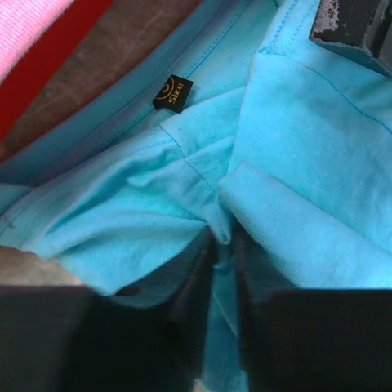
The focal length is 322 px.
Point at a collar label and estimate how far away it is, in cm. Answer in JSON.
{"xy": [172, 91], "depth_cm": 15.1}
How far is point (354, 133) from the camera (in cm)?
14.9
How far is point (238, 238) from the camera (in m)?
0.126
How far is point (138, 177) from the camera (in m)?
0.146
